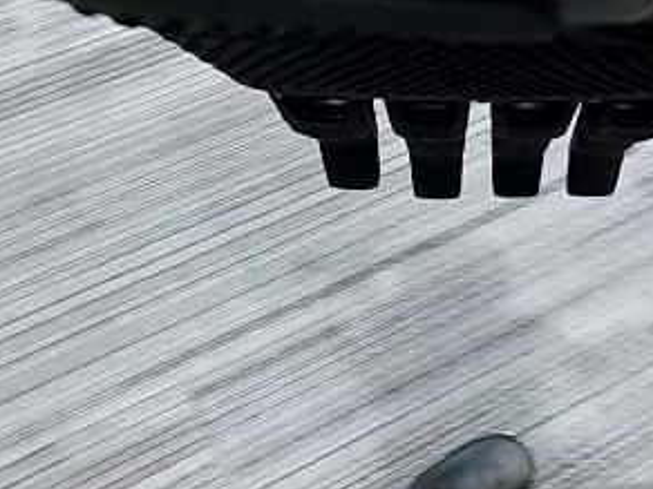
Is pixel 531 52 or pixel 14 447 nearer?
pixel 531 52

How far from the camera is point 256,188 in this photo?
2.182 feet

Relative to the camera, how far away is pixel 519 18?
0.202 ft

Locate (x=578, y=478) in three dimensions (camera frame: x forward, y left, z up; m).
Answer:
(0.568, -0.220, -0.209)

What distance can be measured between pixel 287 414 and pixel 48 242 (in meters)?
0.257

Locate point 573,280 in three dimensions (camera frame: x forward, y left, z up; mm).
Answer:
(614, -232, -32)

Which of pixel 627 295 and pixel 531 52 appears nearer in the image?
pixel 531 52

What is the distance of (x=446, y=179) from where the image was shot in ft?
0.656

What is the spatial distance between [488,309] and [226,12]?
0.570 meters

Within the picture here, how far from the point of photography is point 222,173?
67.1 centimetres

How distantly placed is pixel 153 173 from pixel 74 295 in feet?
0.413

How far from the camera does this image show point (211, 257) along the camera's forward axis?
2.144 ft

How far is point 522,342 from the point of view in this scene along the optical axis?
0.605m

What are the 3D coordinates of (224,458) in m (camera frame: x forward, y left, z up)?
(0.612, 0.083, -0.182)

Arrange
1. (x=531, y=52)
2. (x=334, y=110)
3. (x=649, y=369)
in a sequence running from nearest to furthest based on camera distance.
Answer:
(x=531, y=52) < (x=334, y=110) < (x=649, y=369)

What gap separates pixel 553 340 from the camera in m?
0.603

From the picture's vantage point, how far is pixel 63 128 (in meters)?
0.693

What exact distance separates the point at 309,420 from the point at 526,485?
0.197 metres

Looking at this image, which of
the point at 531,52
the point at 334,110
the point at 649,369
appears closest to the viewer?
the point at 531,52

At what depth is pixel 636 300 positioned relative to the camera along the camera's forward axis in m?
0.603

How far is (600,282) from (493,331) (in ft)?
0.380

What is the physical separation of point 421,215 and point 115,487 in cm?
34.7

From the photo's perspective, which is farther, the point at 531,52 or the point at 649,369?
the point at 649,369
